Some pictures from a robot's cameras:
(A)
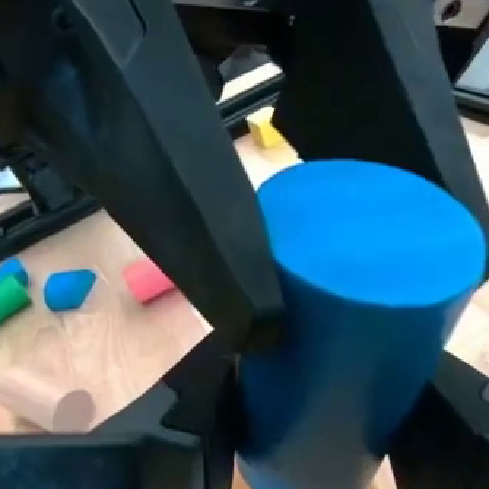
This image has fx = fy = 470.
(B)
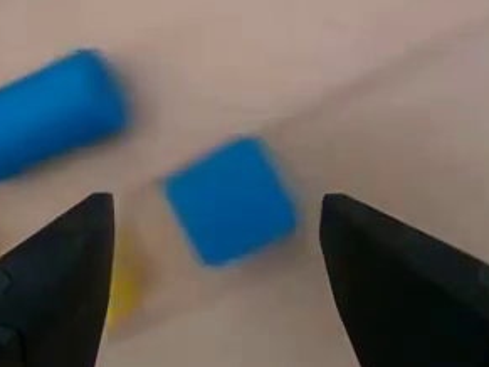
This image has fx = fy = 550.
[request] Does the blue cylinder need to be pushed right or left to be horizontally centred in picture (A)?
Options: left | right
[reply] left
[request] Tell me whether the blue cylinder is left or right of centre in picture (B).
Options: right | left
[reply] left
